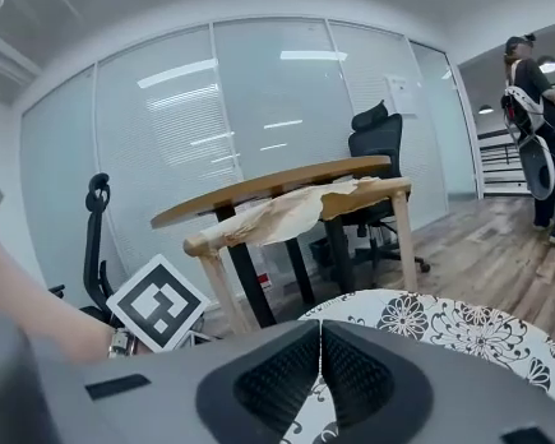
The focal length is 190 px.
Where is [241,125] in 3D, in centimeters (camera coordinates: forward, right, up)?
(140.1, -28.8, 71.9)

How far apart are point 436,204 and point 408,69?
1.608 meters

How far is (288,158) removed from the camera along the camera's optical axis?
1459 millimetres

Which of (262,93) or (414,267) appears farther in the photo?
(262,93)

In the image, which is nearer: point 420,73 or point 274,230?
point 274,230

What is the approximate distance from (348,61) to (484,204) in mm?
2294

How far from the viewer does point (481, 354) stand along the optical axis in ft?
0.424

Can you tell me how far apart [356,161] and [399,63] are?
7.345 feet

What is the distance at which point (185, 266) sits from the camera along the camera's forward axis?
1.440 metres

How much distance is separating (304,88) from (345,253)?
4.640 ft

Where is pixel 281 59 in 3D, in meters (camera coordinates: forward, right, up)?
(1.379, -0.034, 1.369)

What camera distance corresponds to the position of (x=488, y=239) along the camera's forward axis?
91.5cm

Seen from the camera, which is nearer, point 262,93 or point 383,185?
point 383,185

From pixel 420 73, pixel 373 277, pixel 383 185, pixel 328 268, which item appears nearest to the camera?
pixel 383 185

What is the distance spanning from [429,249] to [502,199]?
1.745m

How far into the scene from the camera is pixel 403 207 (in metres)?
0.310

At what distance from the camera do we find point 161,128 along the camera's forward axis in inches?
53.09

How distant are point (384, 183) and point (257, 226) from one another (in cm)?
23.6

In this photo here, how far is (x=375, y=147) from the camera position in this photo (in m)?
1.205

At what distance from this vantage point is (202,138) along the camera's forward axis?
1390 mm

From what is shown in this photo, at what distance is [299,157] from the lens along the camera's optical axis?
1.466m

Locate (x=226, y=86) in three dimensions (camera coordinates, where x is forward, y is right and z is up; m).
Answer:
(1.360, -0.437, 1.046)

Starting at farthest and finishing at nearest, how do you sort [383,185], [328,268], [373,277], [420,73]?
1. [420,73]
2. [328,268]
3. [373,277]
4. [383,185]
